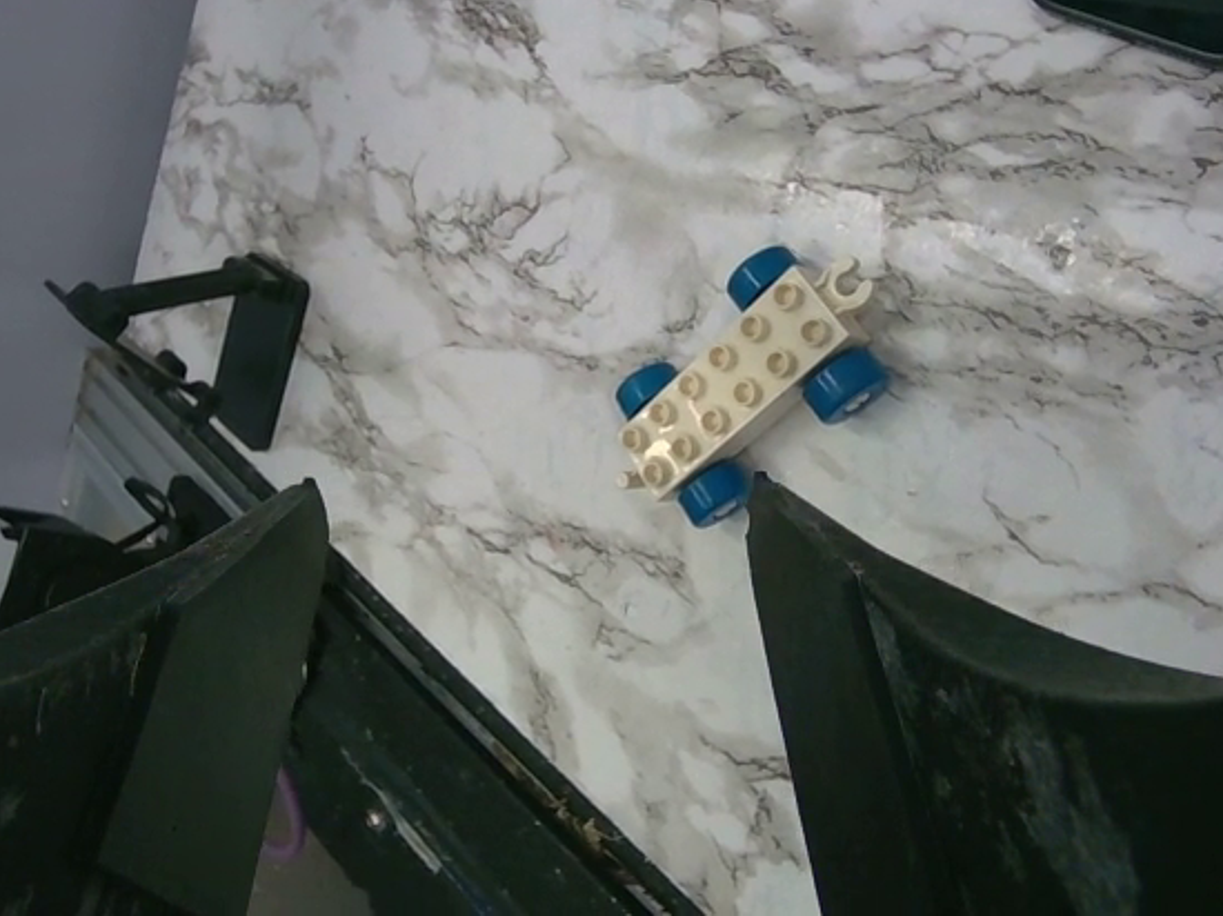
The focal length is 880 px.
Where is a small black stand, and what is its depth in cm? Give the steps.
Position in the image: (270, 294)
Opposite edges: (150, 377), (232, 258)
Size in pixels = √((232 - 150)² + (377 - 258)²) = 145 px
True size ≈ 8.5 cm
Depth = focal length × true size / size in pixels = 880 × 8.5 / 145 = 51.6 cm
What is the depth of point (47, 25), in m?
0.61
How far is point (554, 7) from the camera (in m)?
0.40
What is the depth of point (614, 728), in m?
0.37
